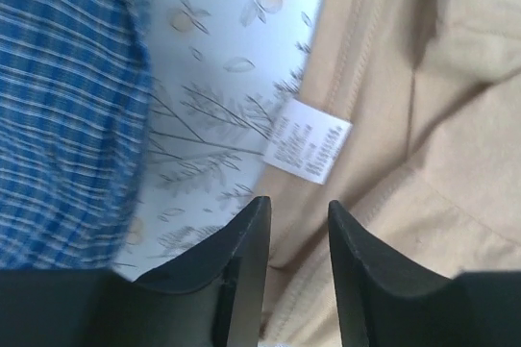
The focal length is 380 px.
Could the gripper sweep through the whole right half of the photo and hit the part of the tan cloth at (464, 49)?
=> Yes.
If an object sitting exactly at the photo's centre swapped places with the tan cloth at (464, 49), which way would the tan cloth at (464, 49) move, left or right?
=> Left.
